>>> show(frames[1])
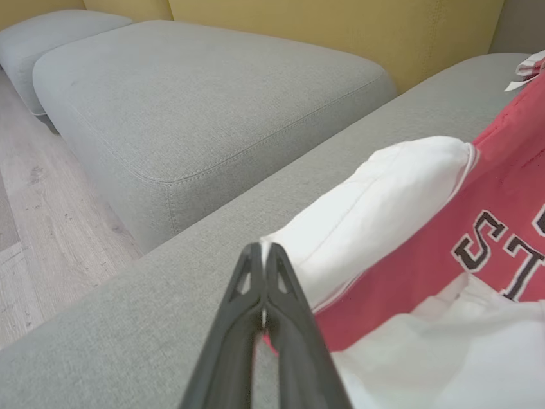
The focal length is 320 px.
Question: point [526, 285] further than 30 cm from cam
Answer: no

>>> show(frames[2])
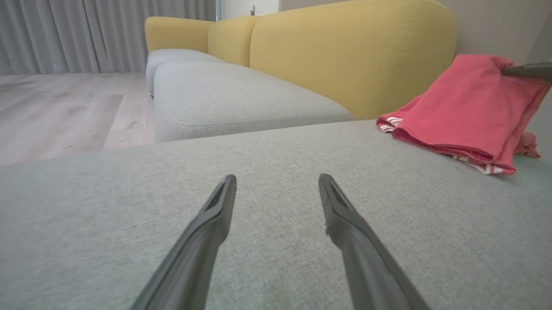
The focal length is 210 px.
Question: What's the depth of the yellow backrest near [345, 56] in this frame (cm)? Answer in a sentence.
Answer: The yellow backrest near [345, 56] is at a depth of 70.7 cm.

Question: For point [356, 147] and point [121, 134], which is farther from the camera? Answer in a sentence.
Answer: Checking point [356, 147] against point [121, 134], the farther from the camera turns out to be point [121, 134].

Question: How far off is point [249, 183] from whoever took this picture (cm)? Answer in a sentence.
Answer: The range from the camera to point [249, 183] is 18.4 cm.

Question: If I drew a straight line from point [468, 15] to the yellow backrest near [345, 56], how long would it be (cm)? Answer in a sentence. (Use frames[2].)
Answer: The distance of point [468, 15] from the yellow backrest near [345, 56] is about 38.8 cm.

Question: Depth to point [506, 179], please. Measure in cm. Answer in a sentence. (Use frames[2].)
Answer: Looking through the camera, point [506, 179] is about 24.1 cm away.

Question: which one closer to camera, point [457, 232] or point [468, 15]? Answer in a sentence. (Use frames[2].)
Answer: Looking at point [457, 232] and point [468, 15], what sits nearer the lens is point [457, 232].

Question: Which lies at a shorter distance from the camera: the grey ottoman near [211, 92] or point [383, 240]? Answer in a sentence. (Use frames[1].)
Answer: Of the grey ottoman near [211, 92] and point [383, 240], the camera is closer to point [383, 240].

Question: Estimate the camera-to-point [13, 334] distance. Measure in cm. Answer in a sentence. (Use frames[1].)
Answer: Point [13, 334] has a depth from the camera of 63.2 cm.

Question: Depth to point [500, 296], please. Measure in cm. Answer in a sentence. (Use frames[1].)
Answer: The estimated depth of point [500, 296] from the camera is 18.6 cm.

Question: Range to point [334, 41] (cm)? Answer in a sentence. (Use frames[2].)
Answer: Along the camera's viewing axis, point [334, 41] is 74.2 cm out.

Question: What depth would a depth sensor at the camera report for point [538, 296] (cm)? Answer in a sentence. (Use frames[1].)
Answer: Point [538, 296] appears at a camera distance of 18.4 cm.

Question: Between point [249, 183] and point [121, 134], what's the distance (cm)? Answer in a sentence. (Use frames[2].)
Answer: The Euclidean distance from point [249, 183] to point [121, 134] measures 123.0 cm.

